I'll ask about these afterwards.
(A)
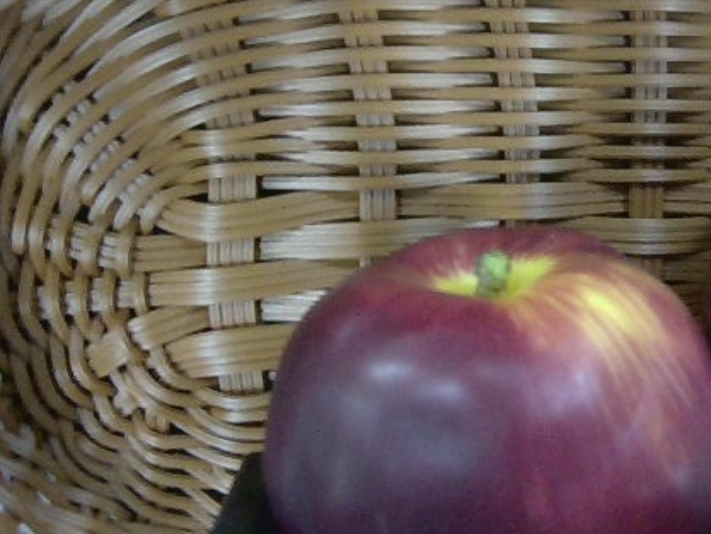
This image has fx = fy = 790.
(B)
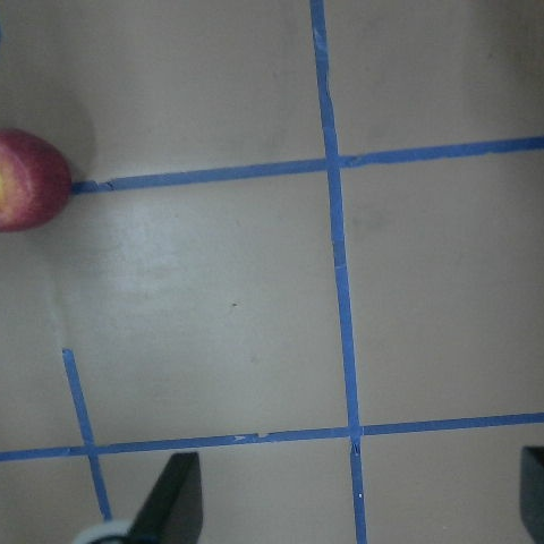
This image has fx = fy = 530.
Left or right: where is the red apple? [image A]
Right
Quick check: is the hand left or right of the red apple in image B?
Right
